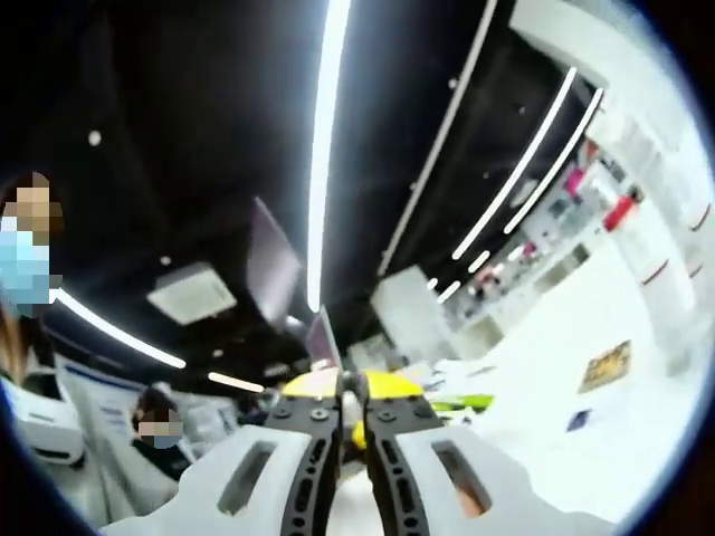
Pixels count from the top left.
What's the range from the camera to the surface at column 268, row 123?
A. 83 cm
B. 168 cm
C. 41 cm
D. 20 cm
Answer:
B
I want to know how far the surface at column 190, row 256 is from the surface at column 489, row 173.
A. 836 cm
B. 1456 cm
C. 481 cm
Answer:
C
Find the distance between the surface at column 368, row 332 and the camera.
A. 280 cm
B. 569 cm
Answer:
B
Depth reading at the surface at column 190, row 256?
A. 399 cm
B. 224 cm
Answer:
B
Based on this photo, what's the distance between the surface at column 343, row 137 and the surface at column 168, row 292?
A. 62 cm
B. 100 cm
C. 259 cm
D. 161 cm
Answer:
C
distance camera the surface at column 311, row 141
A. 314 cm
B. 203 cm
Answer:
B
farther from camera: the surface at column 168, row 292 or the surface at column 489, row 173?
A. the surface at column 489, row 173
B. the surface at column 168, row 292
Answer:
A
